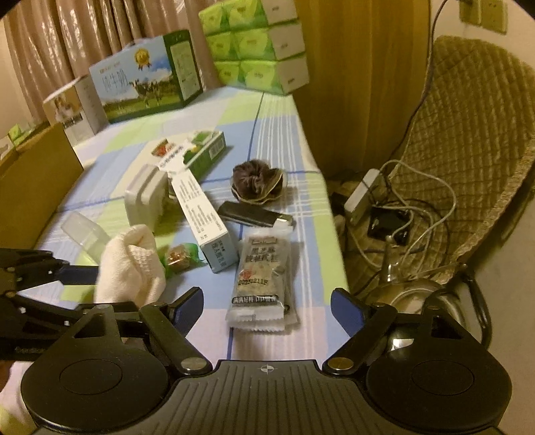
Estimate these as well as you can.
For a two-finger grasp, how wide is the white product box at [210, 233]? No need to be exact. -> 3 centimetres
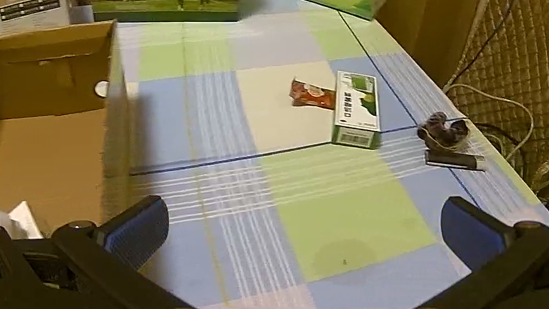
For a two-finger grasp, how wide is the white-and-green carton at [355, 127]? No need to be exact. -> 6 centimetres
